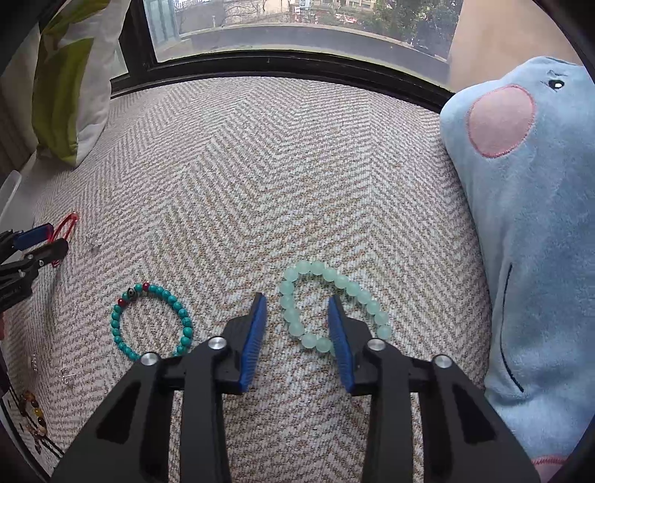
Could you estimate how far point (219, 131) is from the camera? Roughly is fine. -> 20 cm.
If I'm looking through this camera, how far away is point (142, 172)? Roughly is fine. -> 18 cm.
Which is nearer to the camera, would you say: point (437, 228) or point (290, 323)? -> Point (290, 323).
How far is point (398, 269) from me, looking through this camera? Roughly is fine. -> 14 cm.
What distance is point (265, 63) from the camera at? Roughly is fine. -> 27 cm.
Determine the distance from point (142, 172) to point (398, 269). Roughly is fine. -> 24 cm.
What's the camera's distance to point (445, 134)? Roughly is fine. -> 18 cm.
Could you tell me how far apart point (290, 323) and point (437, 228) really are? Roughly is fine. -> 13 cm.
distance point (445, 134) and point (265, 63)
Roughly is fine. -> 28 cm.
